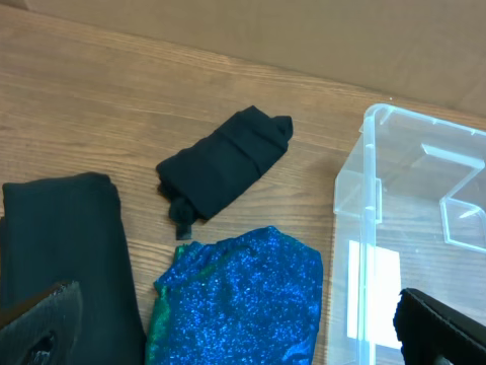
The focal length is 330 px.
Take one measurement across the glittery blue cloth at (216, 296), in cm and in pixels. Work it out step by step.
True size ≈ 17.4 cm
Edge pixels: (159, 296), (321, 296)
Size in pixels = 321 - 159 = 162 px
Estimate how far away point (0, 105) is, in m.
0.48
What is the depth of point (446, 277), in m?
0.45
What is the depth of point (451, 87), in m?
0.60
